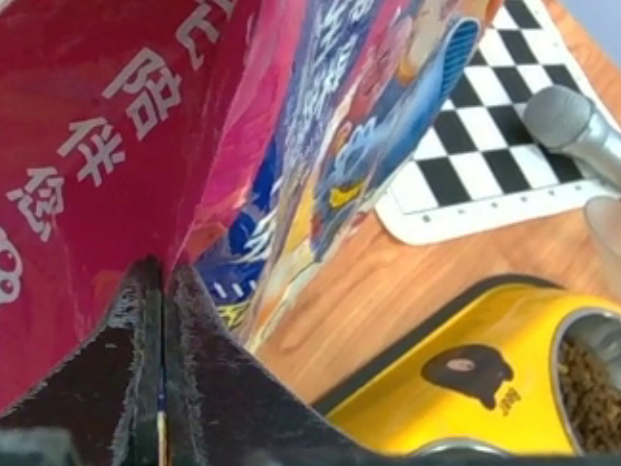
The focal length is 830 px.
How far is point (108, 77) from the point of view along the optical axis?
0.508 feet

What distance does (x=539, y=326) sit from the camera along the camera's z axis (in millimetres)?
509

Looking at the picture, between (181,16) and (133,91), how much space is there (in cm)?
1.7

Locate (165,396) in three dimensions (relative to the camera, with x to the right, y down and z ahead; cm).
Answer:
(-1.6, 1.8, 9.1)

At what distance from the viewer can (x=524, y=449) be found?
1.532 feet

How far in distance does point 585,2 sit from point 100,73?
83.8 centimetres

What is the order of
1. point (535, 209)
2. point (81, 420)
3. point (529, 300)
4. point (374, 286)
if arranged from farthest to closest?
point (535, 209), point (529, 300), point (374, 286), point (81, 420)

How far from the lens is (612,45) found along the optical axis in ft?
2.975

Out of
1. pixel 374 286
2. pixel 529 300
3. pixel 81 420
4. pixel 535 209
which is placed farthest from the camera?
pixel 535 209

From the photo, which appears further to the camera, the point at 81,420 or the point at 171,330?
the point at 171,330

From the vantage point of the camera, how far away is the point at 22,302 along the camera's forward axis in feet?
0.563

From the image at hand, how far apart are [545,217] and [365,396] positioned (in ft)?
0.860

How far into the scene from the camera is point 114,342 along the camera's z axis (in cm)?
10.3

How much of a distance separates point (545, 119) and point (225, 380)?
61.3 centimetres

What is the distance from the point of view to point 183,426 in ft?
0.260

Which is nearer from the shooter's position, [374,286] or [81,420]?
[81,420]

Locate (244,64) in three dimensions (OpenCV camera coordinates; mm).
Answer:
(-11, -27, 130)

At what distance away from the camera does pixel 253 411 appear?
0.085 meters

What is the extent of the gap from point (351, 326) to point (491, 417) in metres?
0.086

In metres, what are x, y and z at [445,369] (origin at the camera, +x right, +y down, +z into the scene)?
(0.069, 0.072, 0.463)

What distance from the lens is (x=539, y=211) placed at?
0.643 metres

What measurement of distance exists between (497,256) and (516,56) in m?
0.225
